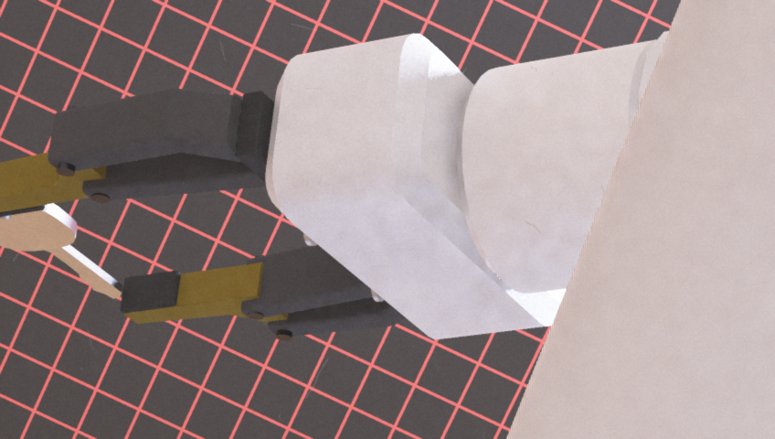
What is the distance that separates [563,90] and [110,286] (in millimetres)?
166

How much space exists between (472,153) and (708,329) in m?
0.246

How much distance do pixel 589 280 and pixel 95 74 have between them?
2.592 m

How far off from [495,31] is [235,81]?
0.304 metres

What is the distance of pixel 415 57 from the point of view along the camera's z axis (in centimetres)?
58.8

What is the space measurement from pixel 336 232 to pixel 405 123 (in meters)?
0.035

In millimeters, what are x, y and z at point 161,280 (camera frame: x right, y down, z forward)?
(-62, 17, 695)

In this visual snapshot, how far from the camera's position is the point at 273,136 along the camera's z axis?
0.598 meters

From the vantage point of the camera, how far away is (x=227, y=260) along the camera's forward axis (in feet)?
9.685

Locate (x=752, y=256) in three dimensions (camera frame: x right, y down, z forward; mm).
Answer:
(49, 5, 345)

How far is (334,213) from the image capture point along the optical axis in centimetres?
59.0

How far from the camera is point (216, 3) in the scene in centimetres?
290.1

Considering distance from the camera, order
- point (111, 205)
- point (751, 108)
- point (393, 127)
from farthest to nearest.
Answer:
point (111, 205) > point (393, 127) > point (751, 108)

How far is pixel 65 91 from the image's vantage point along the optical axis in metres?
2.929

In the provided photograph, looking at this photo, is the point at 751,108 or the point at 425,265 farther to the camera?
the point at 425,265

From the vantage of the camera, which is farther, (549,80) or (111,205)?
(111,205)

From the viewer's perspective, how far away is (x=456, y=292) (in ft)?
2.044

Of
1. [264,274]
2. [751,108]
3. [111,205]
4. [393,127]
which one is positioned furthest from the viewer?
[111,205]

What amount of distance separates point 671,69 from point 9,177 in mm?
308

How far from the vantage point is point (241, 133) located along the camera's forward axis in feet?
1.968

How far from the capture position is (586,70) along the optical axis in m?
0.586

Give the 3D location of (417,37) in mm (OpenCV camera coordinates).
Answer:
(7, -42, 593)
